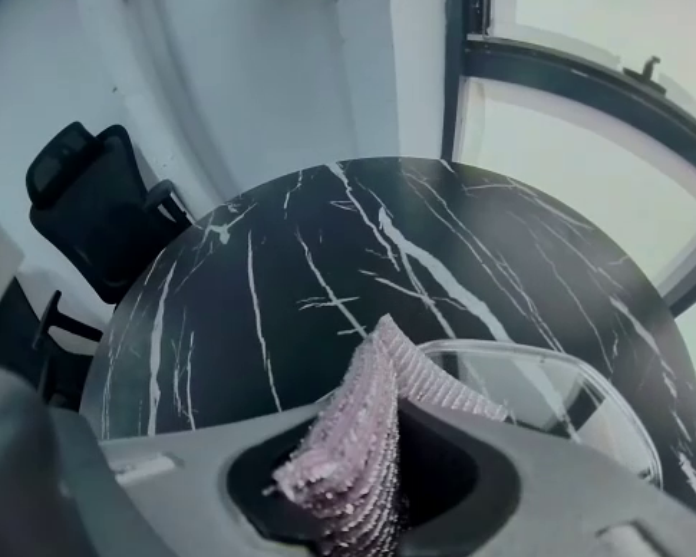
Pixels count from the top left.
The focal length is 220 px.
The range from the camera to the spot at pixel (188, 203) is 640 millimeters.
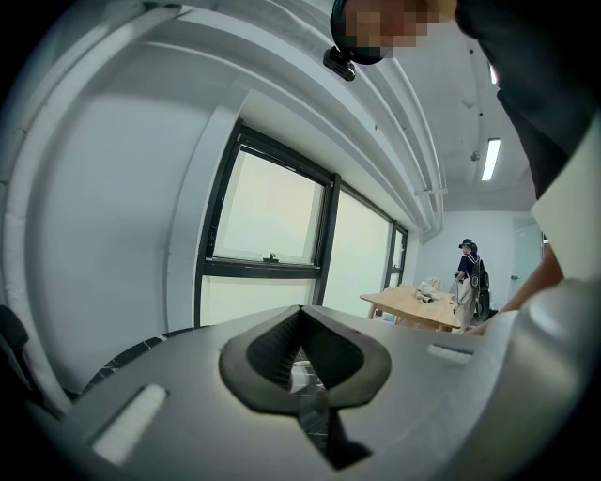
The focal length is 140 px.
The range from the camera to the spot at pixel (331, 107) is 749 millimeters.
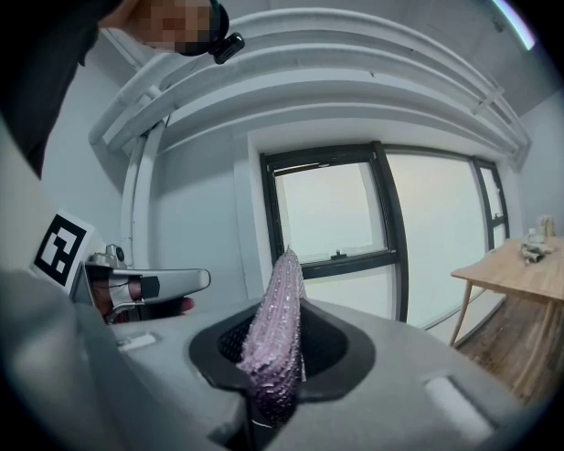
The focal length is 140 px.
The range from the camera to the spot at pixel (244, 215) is 678 millimeters.
